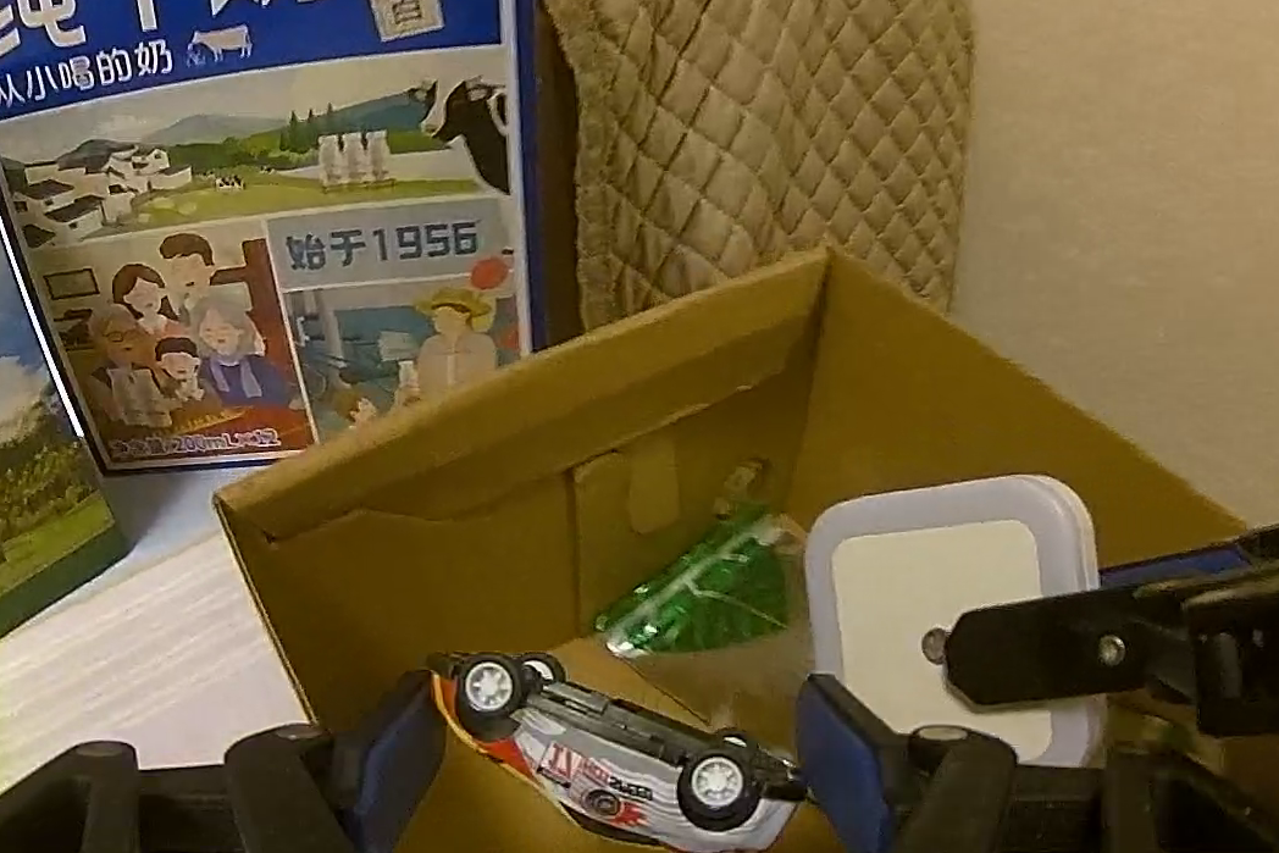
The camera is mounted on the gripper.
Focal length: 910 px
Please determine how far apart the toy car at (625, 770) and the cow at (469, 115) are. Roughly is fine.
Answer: 25 cm
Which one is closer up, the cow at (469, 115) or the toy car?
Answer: the toy car
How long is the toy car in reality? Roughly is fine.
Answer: 6 cm
